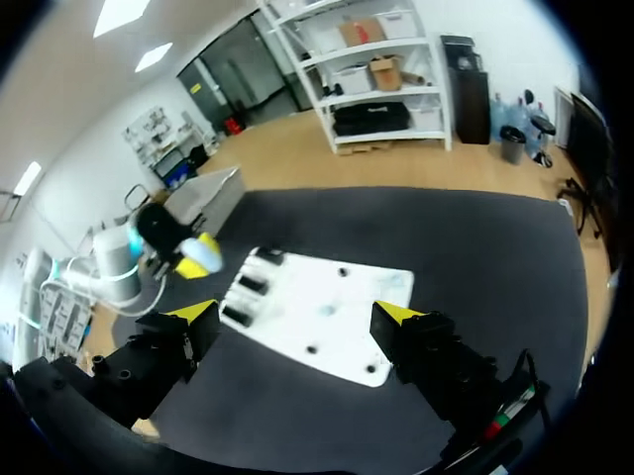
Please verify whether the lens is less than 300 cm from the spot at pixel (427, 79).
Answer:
yes
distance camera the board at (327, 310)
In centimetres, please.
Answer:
27.0 cm from the camera.
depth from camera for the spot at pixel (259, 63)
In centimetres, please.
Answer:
Roughly 281.2 cm.
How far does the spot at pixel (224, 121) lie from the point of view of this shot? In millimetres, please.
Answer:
Around 4106 mm.
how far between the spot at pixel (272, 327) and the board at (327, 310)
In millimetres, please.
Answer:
I'd say 89 mm.
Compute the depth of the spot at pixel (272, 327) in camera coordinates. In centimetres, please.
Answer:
Somewhere near 29.0 cm.
